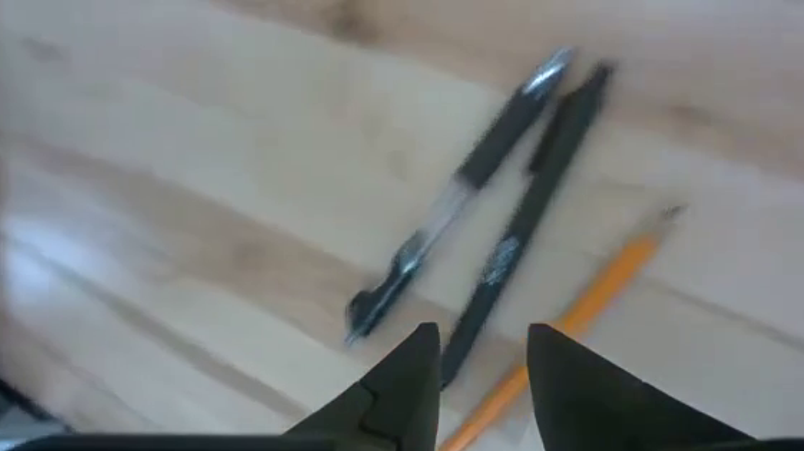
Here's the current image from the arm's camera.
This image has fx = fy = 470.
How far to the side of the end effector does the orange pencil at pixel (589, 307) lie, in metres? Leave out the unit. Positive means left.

-0.043

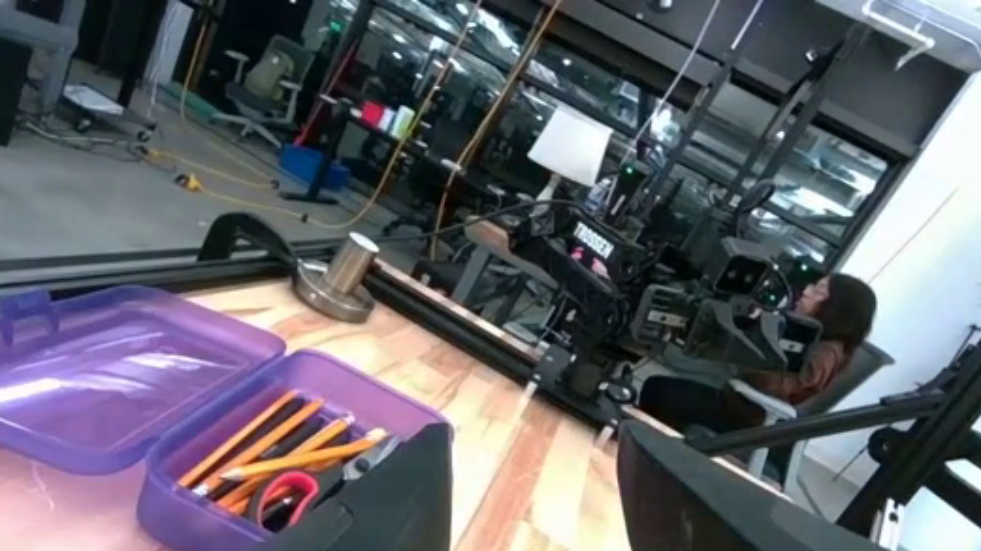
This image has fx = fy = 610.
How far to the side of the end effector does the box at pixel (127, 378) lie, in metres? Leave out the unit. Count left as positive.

0.243

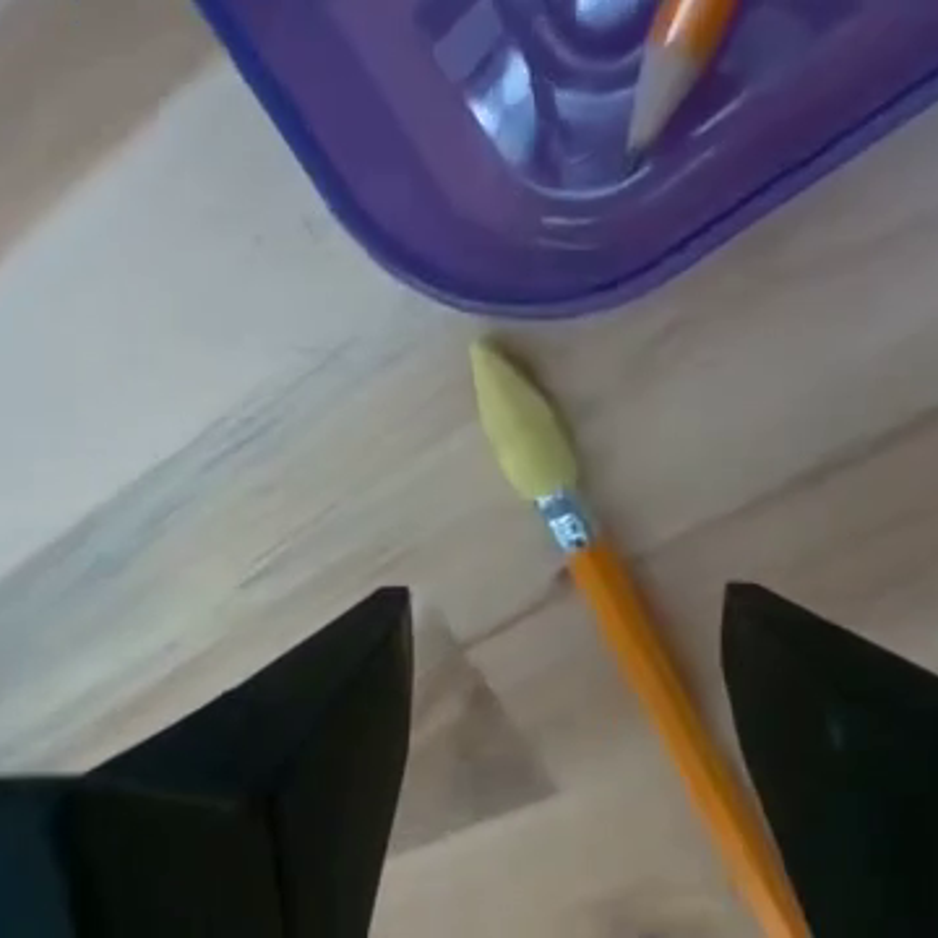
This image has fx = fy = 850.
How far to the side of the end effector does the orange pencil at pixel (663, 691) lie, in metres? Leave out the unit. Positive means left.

-0.016

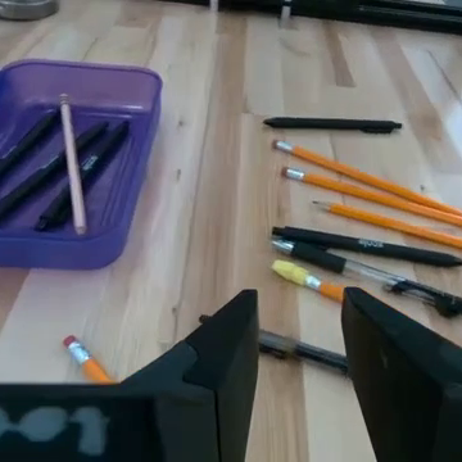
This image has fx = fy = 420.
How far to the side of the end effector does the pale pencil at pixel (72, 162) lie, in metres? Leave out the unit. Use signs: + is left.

0.161

